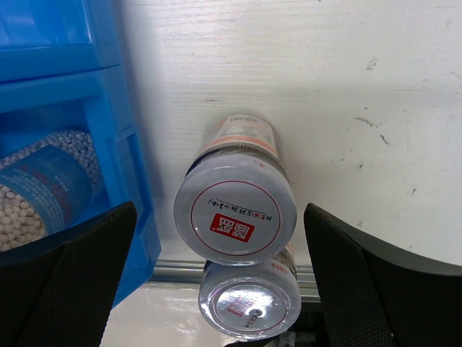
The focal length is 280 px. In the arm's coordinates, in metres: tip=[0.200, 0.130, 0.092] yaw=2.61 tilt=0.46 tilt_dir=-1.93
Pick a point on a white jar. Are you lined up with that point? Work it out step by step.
White jar: pixel (234, 212)
Spot straight below the gripper: (219, 209)
Offset right in the picture ≈ 0.009 m
Offset up in the picture ≈ 0.006 m
Picture right, in the arm's axes = (cos(yaw), sin(yaw)) = (cos(2.61), sin(2.61)) = (-0.862, 0.507)
Picture up, in the arm's axes = (-sin(yaw), cos(yaw)) = (-0.507, -0.862)
Move = offset right × picture right + offset up × picture up = 0.009 × (-0.862, 0.507) + 0.006 × (-0.507, -0.862) = (-0.011, -0.001) m
Target = tip + move = (0.200, 0.130) + (-0.011, -0.001) = (0.189, 0.129) m
Distance to move = √((-0.011)² + (-0.001)²) = 0.011 m
Lined up (within 0.02 m)? 0.011 < 0.02, so yes
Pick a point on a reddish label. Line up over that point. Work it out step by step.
Reddish label: pixel (225, 225)
Spot straight below the gripper: (219, 209)
Offset right in the picture ≈ 0.005 m
Offset up in the picture ≈ -0.002 m
Picture right, in the arm's axes = (cos(yaw), sin(yaw)) = (cos(2.61), sin(2.61)) = (-0.862, 0.507)
Picture up, in the arm's axes = (-sin(yaw), cos(yaw)) = (-0.507, -0.862)
Move = offset right × picture right + offset up × picture up = 0.005 × (-0.862, 0.507) + (-0.002) × (-0.507, -0.862) = (-0.003, 0.004) m
Target = tip + move = (0.200, 0.130) + (-0.003, 0.004) = (0.197, 0.134) m
Distance to move = √((-0.003)² + 0.004²) = 0.005 m
Lined up already (within 0.02 m)? 0.005 < 0.02, so yes
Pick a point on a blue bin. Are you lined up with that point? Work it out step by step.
Blue bin: pixel (89, 101)
Spot straight below the gripper: (219, 209)
Offset right in the picture ≈ -0.075 m
Offset up in the picture ≈ 0.051 m
Picture right, in the arm's axes = (cos(yaw), sin(yaw)) = (cos(2.61), sin(2.61)) = (-0.862, 0.507)
Picture up, in the arm's axes = (-sin(yaw), cos(yaw)) = (-0.507, -0.862)
Move = offset right × picture right + offset up × picture up = -0.075 × (-0.862, 0.507) + 0.051 × (-0.507, -0.862) = (0.039, -0.082) m
Target = tip + move = (0.200, 0.130) + (0.039, -0.082) = (0.239, 0.048) m
Distance to move = √(0.039² + (-0.082)²) = 0.091 m
Lined up (within 0.02 m)? 0.091 ≥ 0.02, so no
